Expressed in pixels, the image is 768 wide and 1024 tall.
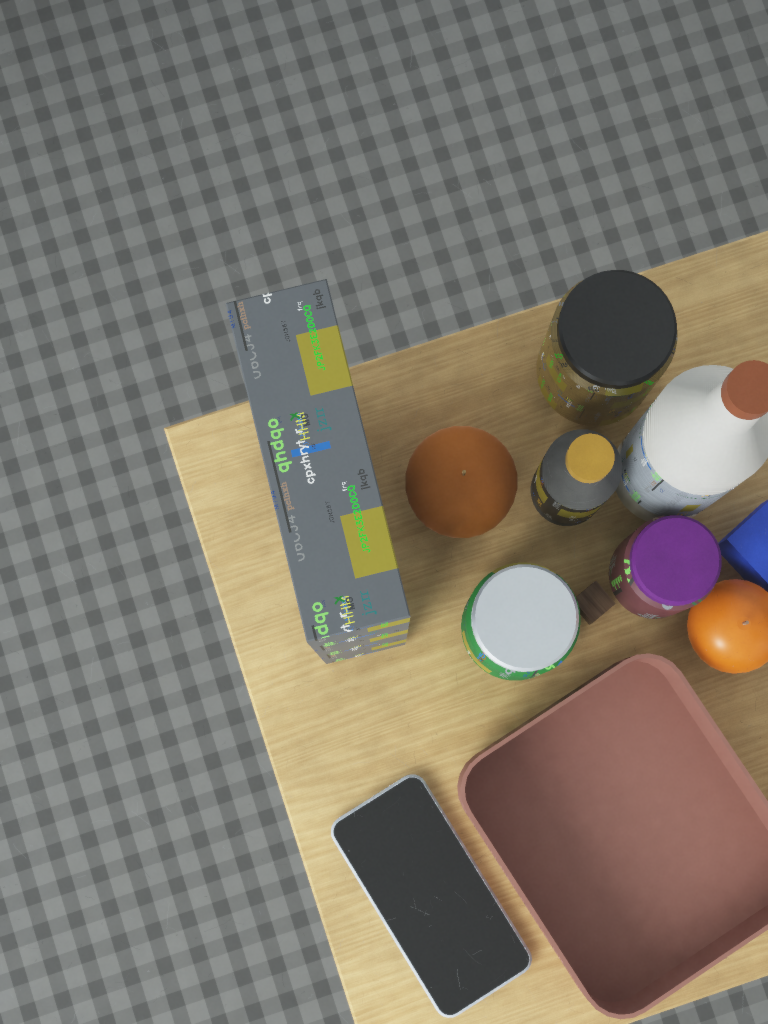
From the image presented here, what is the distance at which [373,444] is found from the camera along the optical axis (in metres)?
1.22

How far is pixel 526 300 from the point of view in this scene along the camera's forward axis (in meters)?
2.15

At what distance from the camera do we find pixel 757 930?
3.671 ft

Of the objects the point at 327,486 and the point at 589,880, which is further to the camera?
the point at 589,880

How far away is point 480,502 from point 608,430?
133 millimetres

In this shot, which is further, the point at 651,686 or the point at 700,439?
the point at 651,686

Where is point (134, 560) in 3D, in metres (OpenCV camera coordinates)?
(-0.313, 0.061, 2.110)

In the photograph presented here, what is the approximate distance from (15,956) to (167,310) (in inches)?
32.47

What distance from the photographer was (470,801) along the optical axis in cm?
118.0

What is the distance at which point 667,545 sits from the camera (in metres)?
1.10

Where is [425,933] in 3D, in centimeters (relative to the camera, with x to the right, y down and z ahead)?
(2.9, 29.2, 116.3)

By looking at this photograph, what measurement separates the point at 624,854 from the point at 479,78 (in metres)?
1.30

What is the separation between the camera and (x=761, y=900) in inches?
46.08

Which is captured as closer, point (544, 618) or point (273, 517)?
point (544, 618)

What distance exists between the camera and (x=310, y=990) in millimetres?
2040

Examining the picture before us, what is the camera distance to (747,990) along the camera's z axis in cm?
203.8

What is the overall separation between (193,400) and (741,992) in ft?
3.27
